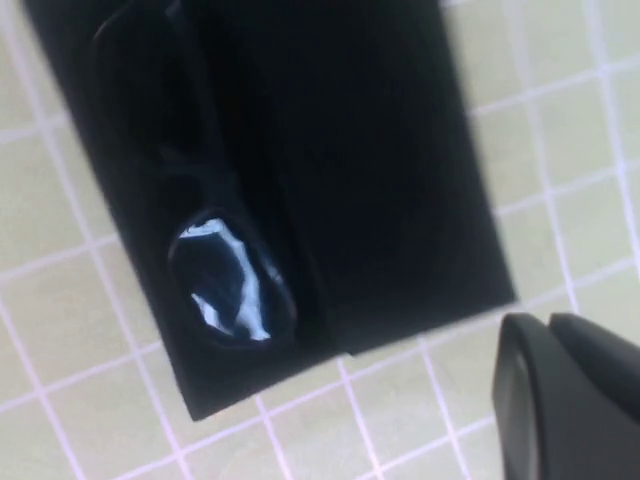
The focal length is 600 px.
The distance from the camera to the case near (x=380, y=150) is 8.6 in.
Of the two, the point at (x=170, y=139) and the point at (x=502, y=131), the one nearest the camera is the point at (x=170, y=139).
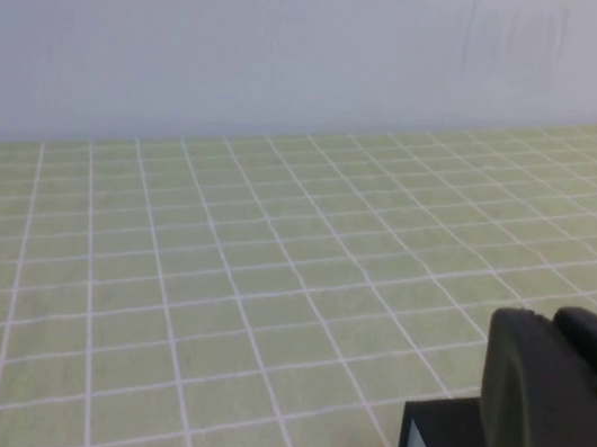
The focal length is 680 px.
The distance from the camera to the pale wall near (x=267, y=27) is 28.4 in.
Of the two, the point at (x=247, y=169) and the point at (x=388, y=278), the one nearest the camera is the point at (x=388, y=278).
